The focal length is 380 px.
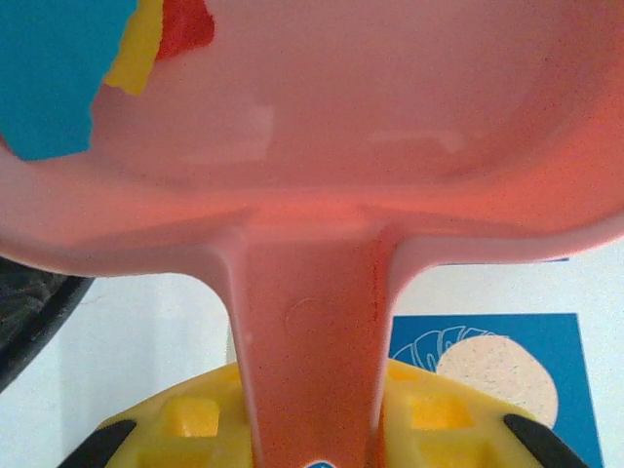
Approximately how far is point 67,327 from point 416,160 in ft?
1.473

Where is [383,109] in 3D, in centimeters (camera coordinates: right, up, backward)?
(1.6, 2.7, -8.4)

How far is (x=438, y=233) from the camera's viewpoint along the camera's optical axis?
0.061 m

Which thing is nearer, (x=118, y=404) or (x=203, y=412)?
(x=203, y=412)

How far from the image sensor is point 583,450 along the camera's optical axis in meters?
0.728

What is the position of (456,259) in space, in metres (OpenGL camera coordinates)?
(0.023, -0.004, -0.060)

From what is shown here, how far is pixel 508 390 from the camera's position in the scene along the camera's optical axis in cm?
77.8

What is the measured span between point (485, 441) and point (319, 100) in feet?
0.233

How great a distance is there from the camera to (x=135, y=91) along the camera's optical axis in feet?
0.264

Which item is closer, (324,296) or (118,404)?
(324,296)

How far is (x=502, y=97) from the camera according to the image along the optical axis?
3.28 inches

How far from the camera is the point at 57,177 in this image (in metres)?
0.076

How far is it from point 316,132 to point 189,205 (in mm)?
32

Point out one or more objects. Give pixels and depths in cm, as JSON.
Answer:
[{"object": "pink dustpan", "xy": [341, 146], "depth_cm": 8.5}]

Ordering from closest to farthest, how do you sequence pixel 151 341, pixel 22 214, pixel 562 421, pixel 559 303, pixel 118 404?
pixel 22 214, pixel 118 404, pixel 151 341, pixel 562 421, pixel 559 303

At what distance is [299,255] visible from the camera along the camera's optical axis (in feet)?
0.207

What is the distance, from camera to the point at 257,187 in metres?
0.085

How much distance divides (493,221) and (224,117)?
5.8 centimetres
